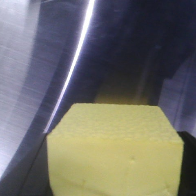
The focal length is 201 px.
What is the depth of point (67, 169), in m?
0.070
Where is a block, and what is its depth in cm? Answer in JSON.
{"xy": [114, 151], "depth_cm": 6.8}
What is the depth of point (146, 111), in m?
0.096
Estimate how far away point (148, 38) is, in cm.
14.6
